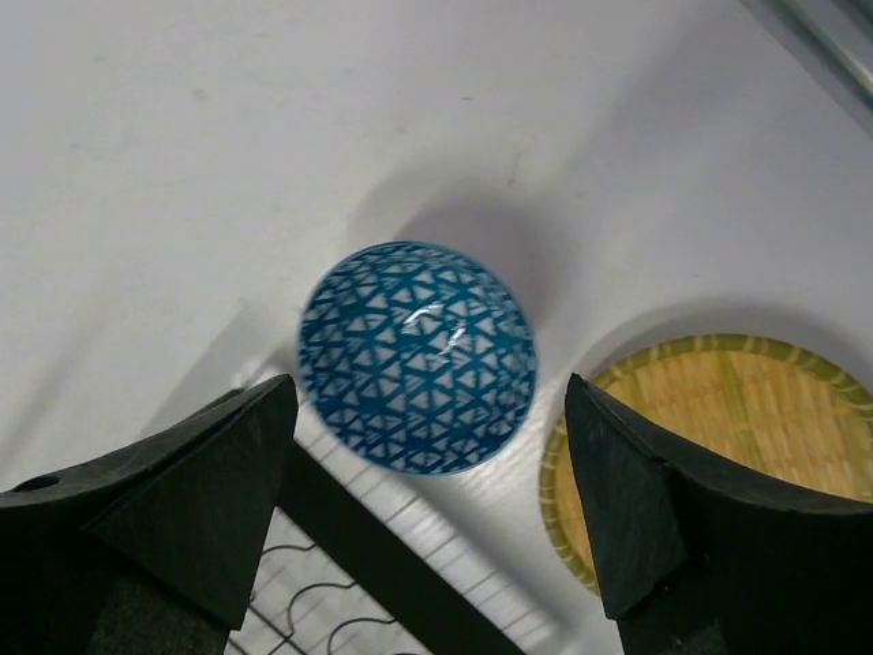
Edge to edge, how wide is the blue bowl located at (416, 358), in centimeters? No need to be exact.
about 11 cm
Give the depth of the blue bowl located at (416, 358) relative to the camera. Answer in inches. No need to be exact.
about 10 in
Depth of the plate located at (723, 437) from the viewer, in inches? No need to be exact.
about 11 in
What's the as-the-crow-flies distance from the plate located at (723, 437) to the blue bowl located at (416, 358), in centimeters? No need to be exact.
about 17 cm
